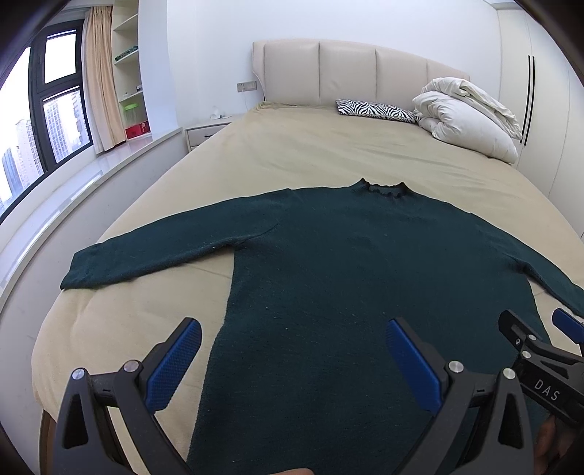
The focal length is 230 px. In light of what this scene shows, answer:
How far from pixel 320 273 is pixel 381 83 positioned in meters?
1.83

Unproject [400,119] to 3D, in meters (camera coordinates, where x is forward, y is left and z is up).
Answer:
(1.198, -0.749, 0.925)

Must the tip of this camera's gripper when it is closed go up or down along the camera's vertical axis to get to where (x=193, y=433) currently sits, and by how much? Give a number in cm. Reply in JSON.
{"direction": "down", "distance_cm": 9.4}

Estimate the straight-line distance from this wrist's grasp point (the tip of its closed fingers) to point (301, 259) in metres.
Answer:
0.13

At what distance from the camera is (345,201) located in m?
0.35

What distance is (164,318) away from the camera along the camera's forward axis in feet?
0.60

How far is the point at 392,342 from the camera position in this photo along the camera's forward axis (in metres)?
0.10

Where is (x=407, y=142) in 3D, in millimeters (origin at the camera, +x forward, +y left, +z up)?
(732, -467, 449)

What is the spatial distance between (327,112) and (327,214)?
48.35 inches

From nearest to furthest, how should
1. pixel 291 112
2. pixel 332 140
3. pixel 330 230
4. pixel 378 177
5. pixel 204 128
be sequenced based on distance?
pixel 330 230
pixel 378 177
pixel 332 140
pixel 291 112
pixel 204 128

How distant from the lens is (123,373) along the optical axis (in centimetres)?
5.6

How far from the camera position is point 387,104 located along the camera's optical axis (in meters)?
1.36

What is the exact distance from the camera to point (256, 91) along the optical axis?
1605 mm

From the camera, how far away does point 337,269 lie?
0.25 metres

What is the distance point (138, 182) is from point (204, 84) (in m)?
1.19

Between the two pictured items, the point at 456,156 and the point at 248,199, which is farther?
the point at 456,156

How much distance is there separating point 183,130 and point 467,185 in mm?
2025

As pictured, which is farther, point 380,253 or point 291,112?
point 291,112

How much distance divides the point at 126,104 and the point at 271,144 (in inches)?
87.42

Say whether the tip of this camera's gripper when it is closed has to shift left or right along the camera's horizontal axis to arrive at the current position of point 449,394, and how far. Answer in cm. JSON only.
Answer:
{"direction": "right", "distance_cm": 5.4}

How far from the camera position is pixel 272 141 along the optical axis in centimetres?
63.2

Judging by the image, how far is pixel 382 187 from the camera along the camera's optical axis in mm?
392

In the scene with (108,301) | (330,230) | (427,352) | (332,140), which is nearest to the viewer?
(427,352)

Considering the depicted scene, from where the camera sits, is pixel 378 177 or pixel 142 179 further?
pixel 142 179

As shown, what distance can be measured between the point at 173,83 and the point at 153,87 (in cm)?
23.9

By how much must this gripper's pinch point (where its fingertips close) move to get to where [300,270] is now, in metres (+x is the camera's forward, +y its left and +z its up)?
(0.113, -0.010, 0.017)

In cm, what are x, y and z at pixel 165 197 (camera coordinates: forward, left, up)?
(37.5, 24.3, 11.0)
